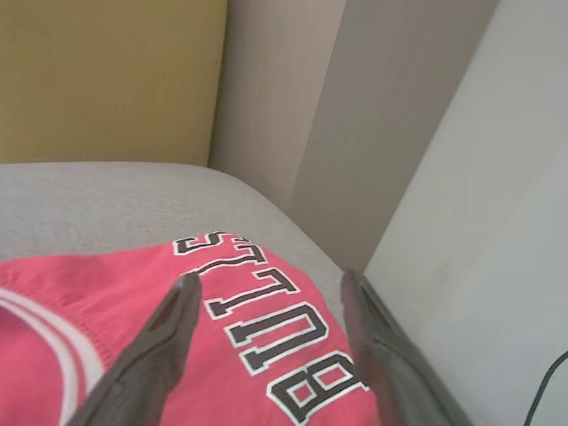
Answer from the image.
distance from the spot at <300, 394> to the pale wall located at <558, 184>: 45.4 cm
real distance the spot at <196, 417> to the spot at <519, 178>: 50.7 cm
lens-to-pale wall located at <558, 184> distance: 44.8 cm
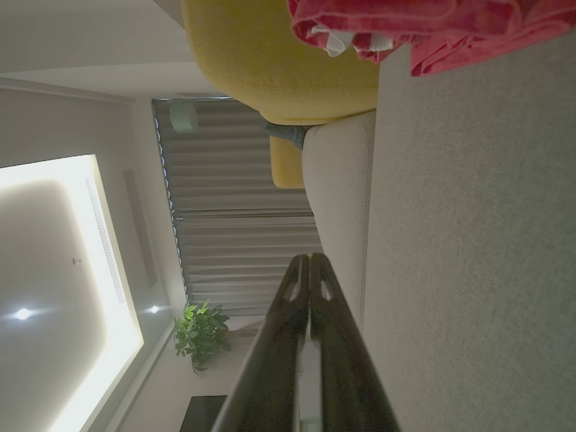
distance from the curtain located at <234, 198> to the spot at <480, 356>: 391.4 cm
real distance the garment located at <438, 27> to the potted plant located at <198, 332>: 387.7 cm
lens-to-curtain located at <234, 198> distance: 397.9 cm
